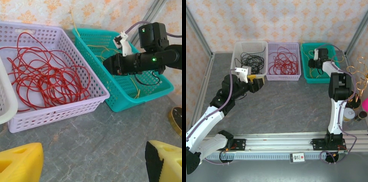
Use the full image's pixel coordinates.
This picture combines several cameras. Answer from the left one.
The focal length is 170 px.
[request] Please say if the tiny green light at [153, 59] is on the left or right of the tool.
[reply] right
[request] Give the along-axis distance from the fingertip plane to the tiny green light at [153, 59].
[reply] about 0.363 m
